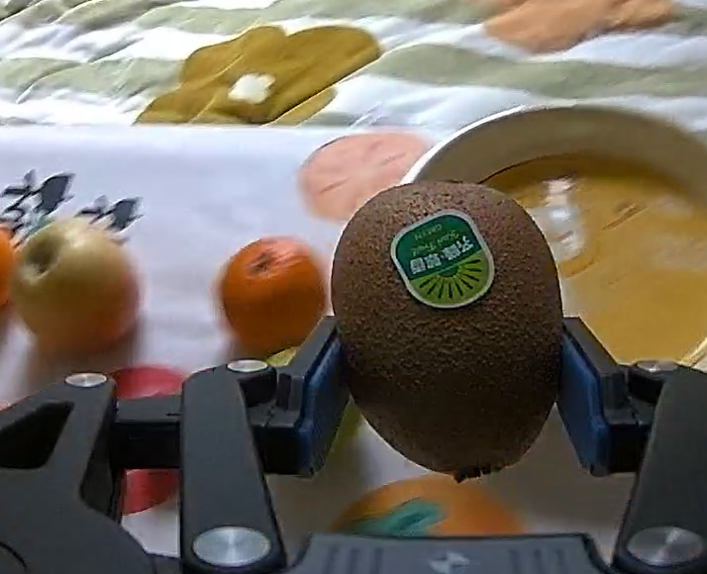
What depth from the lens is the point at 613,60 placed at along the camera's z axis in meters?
0.785

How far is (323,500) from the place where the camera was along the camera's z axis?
1.067ft

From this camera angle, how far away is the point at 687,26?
0.808 metres

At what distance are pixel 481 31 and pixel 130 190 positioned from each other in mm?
533

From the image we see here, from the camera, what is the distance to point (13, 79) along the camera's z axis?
98.4cm

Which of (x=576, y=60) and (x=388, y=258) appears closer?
(x=388, y=258)

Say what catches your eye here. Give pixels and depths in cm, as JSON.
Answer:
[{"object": "brown kiwi", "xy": [446, 331], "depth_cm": 12.4}, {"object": "yellow apple", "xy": [73, 284], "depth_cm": 36.0}]

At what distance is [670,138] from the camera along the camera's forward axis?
1.277 ft

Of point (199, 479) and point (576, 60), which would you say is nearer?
point (199, 479)

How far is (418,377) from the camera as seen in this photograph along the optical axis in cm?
12.6

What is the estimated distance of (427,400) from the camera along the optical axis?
12.6 centimetres

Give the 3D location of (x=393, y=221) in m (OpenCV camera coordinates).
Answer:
(0.007, -0.012, 0.133)

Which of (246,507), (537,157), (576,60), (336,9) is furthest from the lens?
(336,9)

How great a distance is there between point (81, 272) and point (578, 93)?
58.6 centimetres

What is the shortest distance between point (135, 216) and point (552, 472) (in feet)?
0.980

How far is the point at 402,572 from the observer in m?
0.060

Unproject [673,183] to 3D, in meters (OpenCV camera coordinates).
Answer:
(0.184, -0.056, 0.394)

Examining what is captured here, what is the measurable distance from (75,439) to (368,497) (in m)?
0.256
